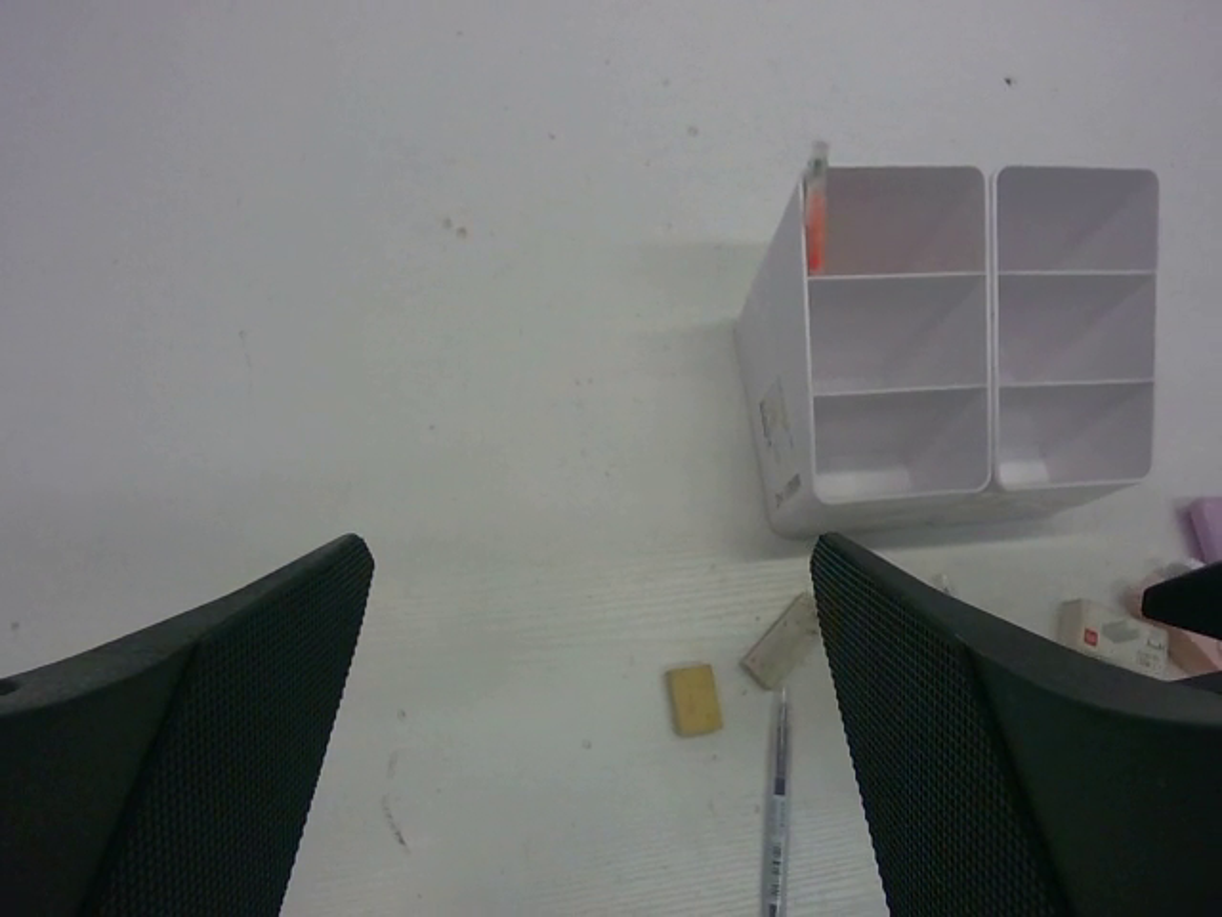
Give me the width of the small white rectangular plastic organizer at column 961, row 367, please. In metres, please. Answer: 0.214 metres.
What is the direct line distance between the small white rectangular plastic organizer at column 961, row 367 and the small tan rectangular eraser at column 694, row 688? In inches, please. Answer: 8.4 inches.
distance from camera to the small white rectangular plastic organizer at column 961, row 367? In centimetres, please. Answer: 38.2 centimetres.
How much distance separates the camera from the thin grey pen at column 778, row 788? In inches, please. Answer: 14.7 inches.
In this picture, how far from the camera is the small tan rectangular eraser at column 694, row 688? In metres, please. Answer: 0.376 metres.
